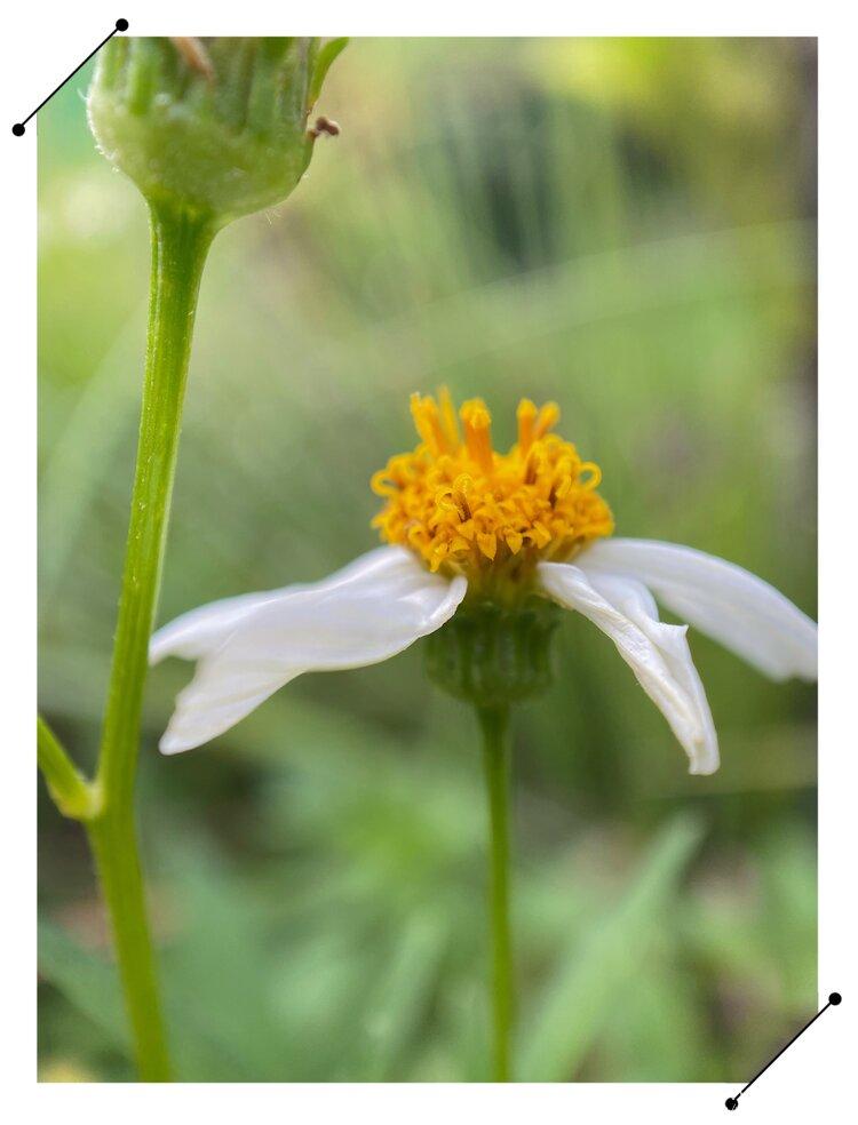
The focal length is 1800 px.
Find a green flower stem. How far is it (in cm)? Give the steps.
Pixel: (136, 615)
Endpoints: (143, 1075), (171, 210)
Span in pixels = √((171 - 143)² + (1075 - 210)²) = 865 px
True span ≈ 3.1 cm
Depth = focal length × true span / span in pixels = 1800 × 3.1 / 865 = 6.5 cm
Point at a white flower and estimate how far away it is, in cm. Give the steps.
Pixel: (489, 564)
Endpoints: (155, 637), (800, 609)
Span in pixels = √((800 - 155)² + (637 - 609)²) = 646 px
True span ≈ 2.5 cm
Depth = focal length × true span / span in pixels = 1800 × 2.5 / 646 = 7.0 cm
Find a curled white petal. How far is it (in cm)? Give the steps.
Pixel: (309, 638)
Endpoints: (160, 743), (460, 576)
Span in pixels = √((460 - 160)² + (743 - 576)²) = 343 px
True span ≈ 1.2 cm
Depth = focal length × true span / span in pixels = 1800 × 1.2 / 343 = 6.3 cm
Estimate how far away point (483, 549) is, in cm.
6.7
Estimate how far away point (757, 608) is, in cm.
7.3
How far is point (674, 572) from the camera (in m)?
0.073
